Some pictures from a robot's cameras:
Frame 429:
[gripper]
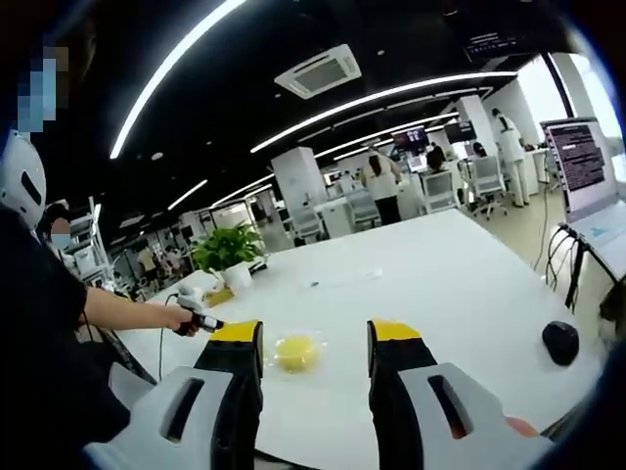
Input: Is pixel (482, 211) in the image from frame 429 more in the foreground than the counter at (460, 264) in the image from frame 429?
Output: Nope
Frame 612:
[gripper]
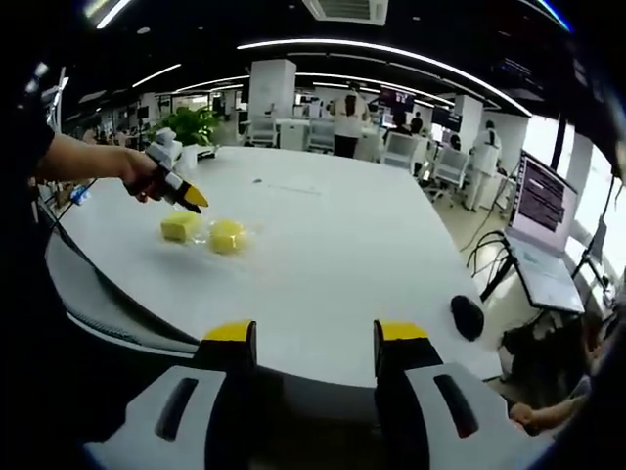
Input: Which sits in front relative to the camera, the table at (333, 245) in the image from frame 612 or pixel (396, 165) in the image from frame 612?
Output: The table at (333, 245) in the image from frame 612
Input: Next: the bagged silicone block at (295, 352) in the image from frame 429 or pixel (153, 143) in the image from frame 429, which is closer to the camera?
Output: The bagged silicone block at (295, 352) in the image from frame 429
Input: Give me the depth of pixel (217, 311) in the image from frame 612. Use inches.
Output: Around 11.4 inches
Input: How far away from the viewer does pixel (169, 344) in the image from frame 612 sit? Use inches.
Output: Around 8.5 inches
